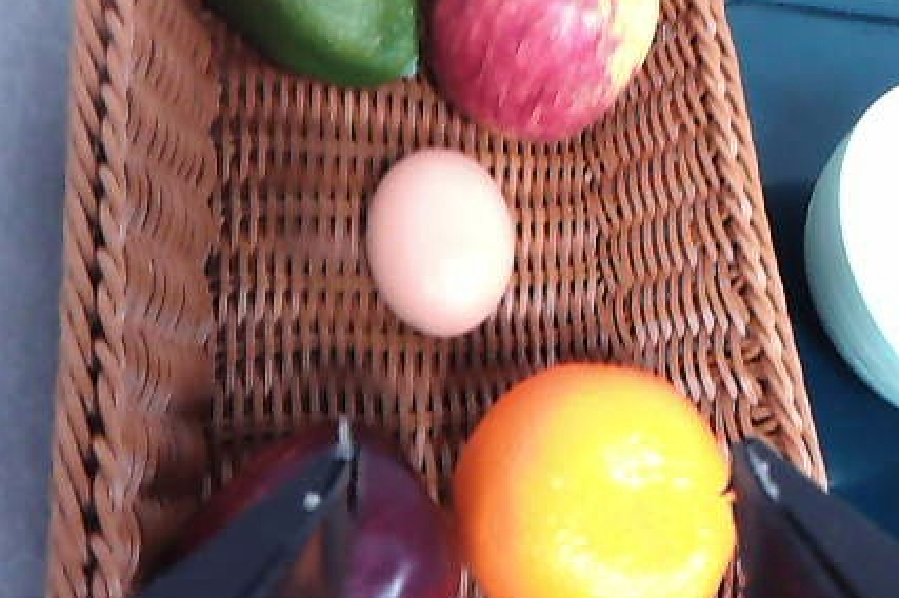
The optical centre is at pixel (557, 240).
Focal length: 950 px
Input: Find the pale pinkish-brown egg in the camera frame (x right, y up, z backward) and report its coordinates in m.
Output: [-0.035, 0.006, -0.277]
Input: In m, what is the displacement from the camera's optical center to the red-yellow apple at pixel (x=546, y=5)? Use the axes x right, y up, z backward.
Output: [-0.003, 0.069, -0.279]
